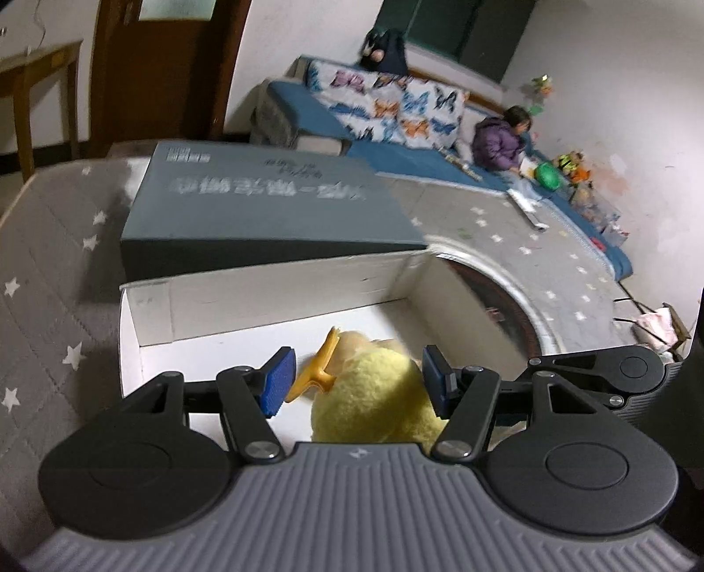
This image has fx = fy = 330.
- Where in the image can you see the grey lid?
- 264,207
